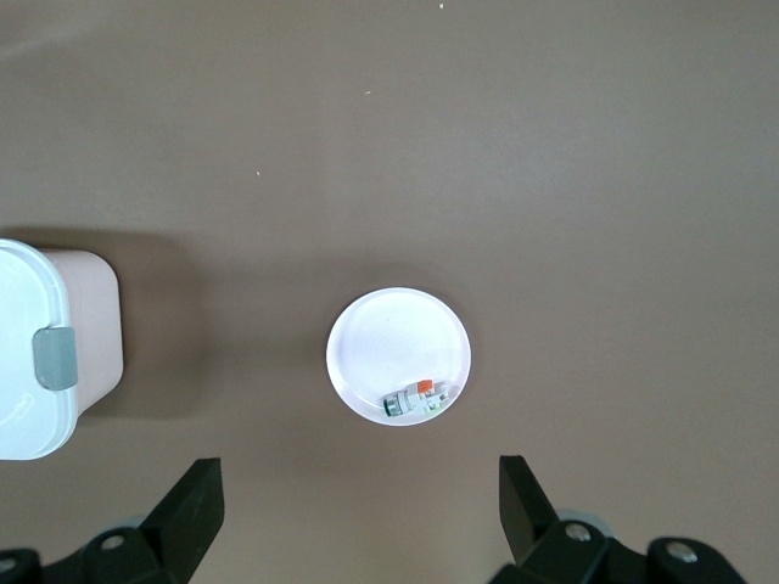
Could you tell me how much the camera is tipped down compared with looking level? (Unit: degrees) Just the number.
80

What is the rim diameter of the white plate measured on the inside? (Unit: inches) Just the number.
6.7

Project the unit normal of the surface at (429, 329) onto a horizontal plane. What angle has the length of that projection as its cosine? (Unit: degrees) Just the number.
88

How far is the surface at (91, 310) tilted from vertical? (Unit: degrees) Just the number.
12

